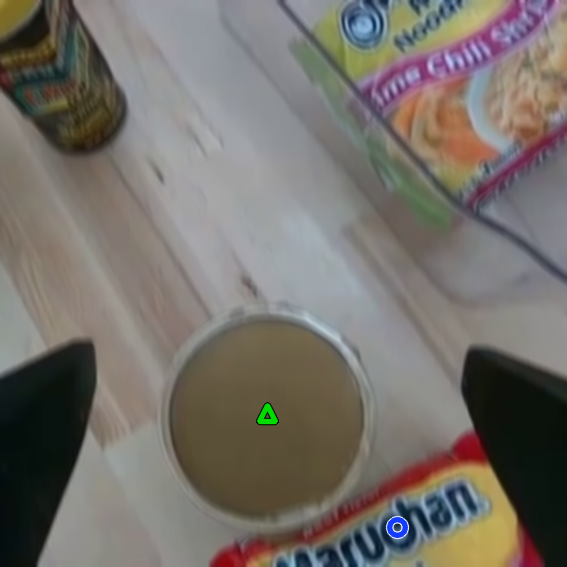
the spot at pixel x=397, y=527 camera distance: 191 millimetres
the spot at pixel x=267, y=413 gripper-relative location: 2 millimetres left, 28 millimetres down, 24 millimetres forward
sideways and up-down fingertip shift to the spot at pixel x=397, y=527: 48 millimetres right, 97 millimetres down
